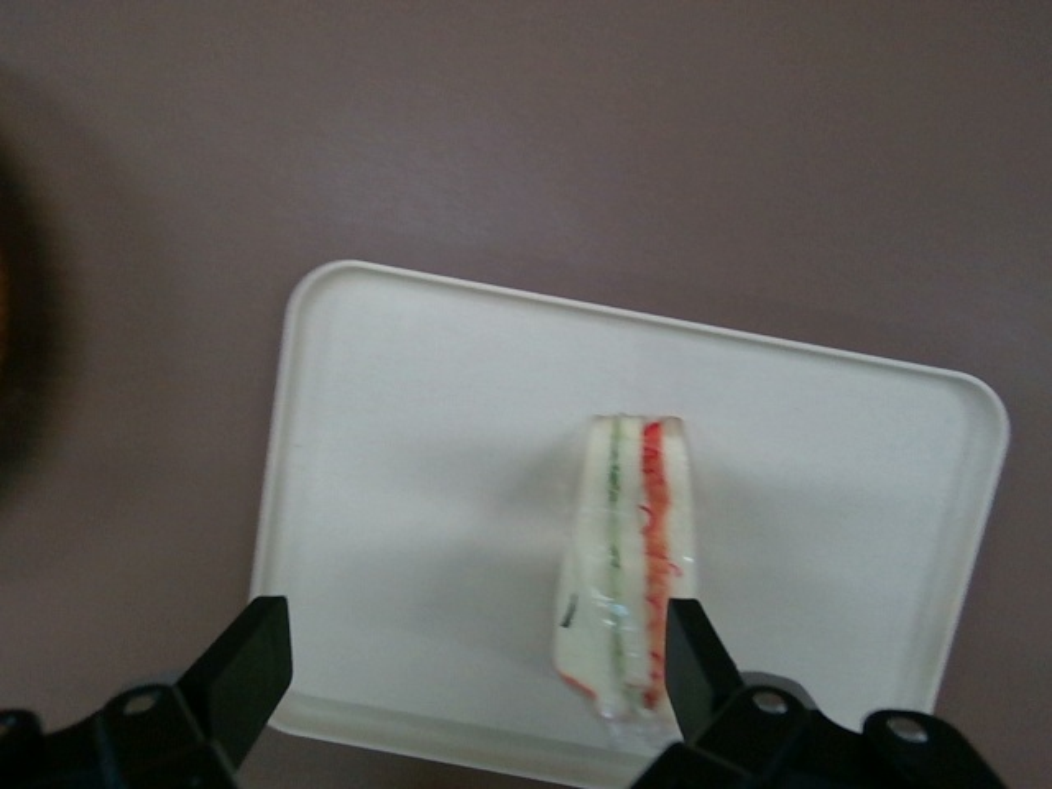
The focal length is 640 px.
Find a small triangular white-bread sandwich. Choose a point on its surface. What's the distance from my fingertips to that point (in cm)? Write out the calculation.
Where the fingertips would meet: at (483, 607), depth ≈ 16.3 cm
Small triangular white-bread sandwich: at (630, 558), depth ≈ 32.4 cm
Ahead = object depth − fingertip depth = 32.4 − 16.3 = 16.1 cm
Right of the fingertips ≈ 6.3 cm
Down from the fingertips ≈ 2.6 cm
Straight-line distance = √(ahead² + right² + down²) = √(16.1² + 6.3² + 2.6²) = 17.5 cm
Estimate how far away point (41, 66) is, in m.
0.327
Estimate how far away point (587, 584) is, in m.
0.330
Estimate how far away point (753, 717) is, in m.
0.100
